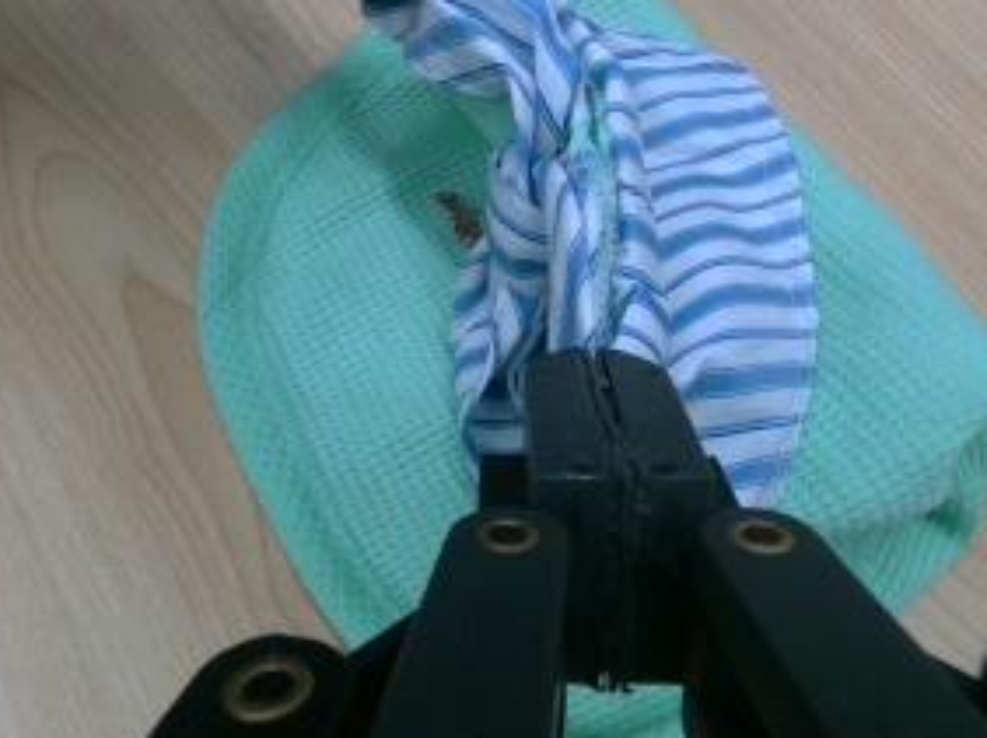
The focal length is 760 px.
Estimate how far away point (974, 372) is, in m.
0.14
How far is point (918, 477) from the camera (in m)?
0.13
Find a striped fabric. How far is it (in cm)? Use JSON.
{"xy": [642, 257], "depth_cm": 11.5}
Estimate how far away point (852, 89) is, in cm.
20.0
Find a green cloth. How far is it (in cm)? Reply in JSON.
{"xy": [330, 253], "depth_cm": 17.4}
